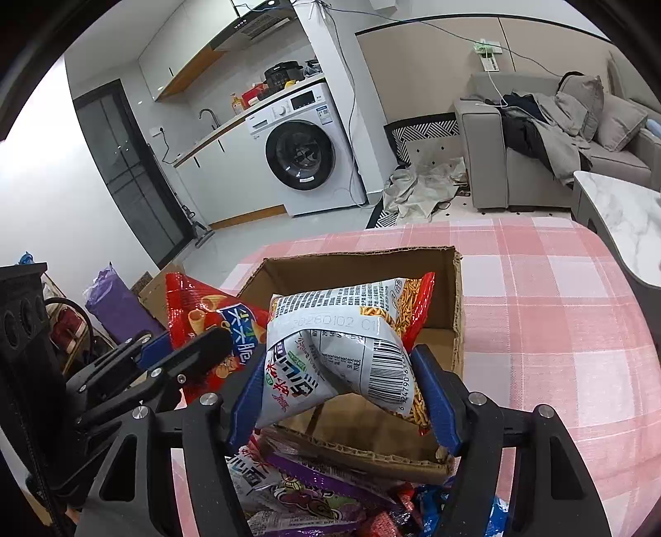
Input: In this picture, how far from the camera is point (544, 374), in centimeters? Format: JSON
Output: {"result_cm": 18.3}
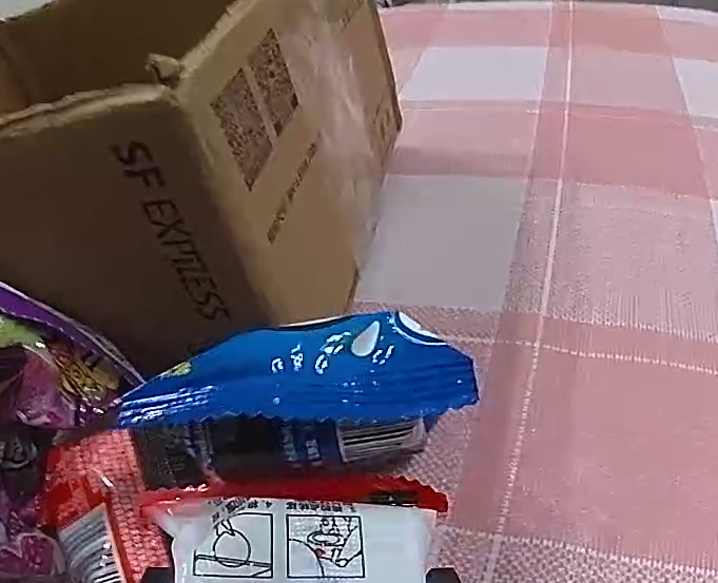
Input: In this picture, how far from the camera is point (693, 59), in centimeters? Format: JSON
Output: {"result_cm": 35.0}
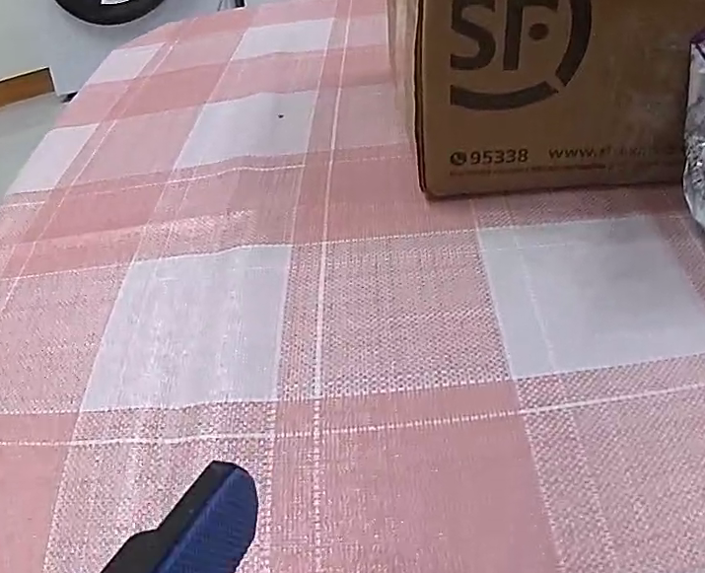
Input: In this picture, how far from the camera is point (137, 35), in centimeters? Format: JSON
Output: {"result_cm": 203.8}
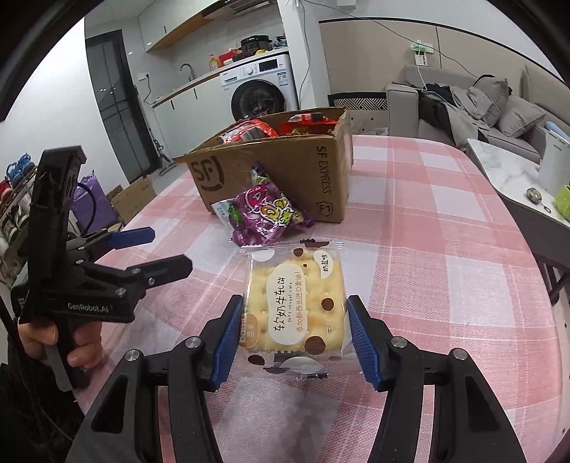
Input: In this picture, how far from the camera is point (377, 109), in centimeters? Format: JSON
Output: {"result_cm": 191.2}
